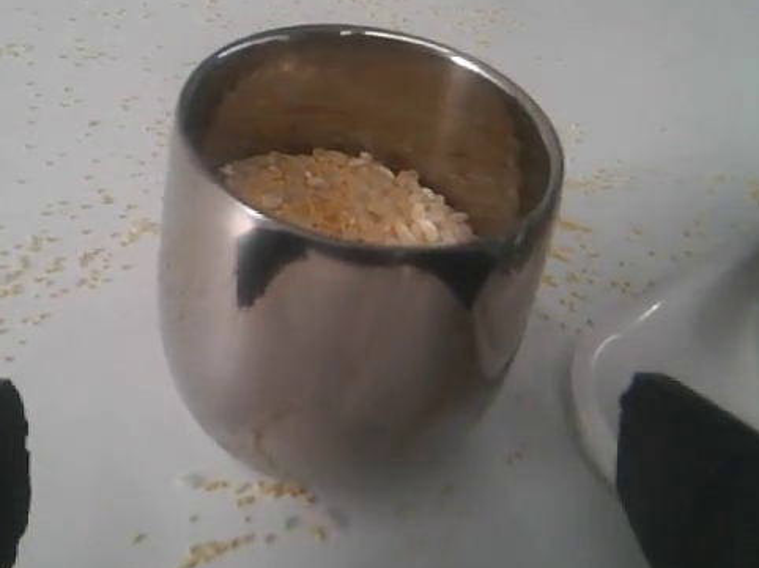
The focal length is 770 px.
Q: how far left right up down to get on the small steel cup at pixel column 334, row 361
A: Adjust 0.002 meters right and 0.006 meters up.
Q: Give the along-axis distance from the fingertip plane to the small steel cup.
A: Close to 0.011 meters.
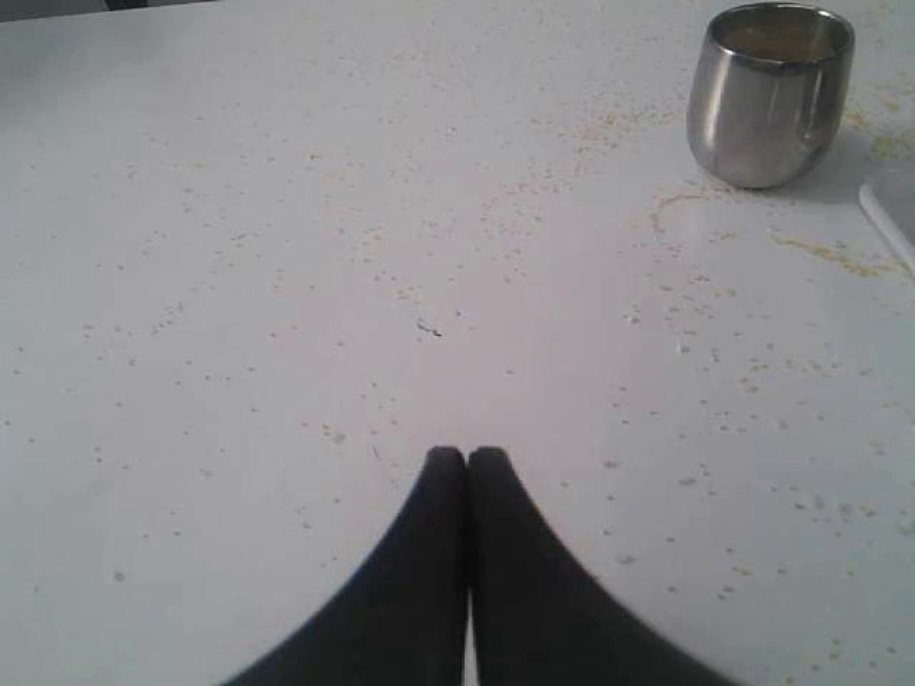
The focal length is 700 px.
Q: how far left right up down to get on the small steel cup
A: Adjust 0.144 meters right and 0.055 meters up.
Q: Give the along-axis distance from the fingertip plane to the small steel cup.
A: Close to 0.246 meters.
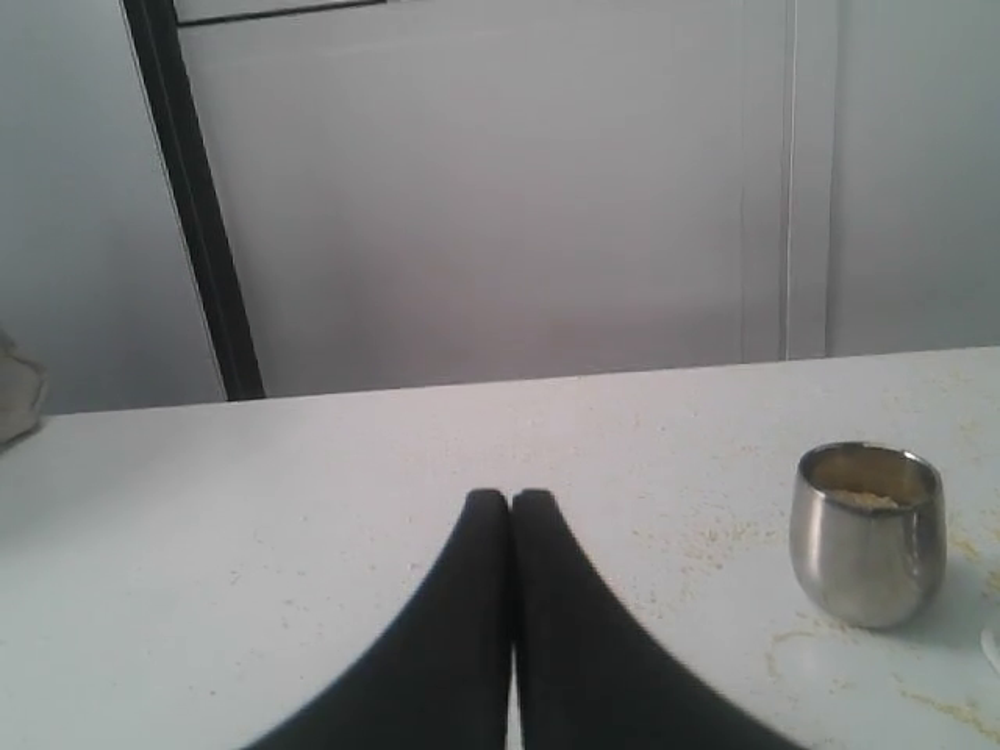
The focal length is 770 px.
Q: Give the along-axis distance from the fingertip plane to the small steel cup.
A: Close to 0.216 meters.
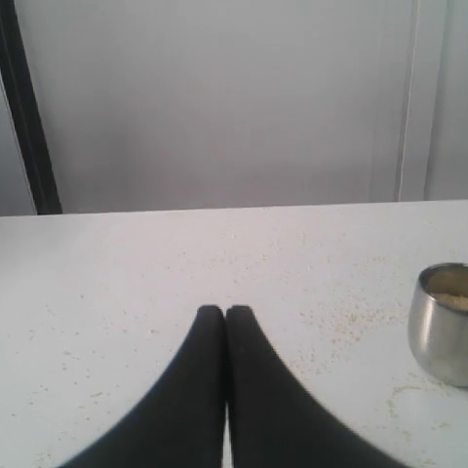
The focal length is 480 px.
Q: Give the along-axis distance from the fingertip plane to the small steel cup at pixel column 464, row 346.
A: Close to 0.187 meters.
